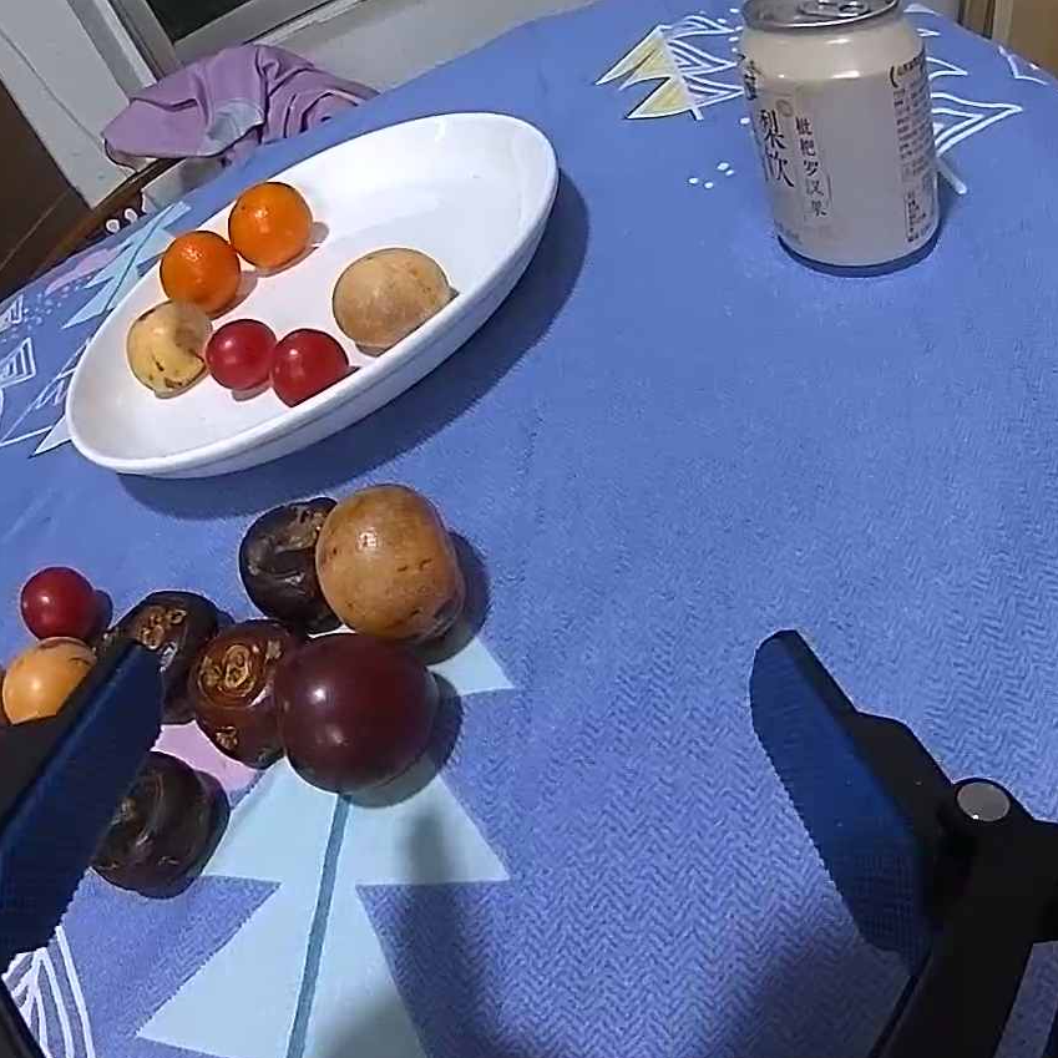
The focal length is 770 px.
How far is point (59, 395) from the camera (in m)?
0.447
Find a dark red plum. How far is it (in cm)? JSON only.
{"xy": [353, 712], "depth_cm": 16.4}
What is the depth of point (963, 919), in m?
0.048
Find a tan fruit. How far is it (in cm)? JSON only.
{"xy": [390, 563], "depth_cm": 18.5}
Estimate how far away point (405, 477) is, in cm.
25.9
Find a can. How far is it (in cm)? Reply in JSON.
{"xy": [843, 121], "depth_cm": 19.8}
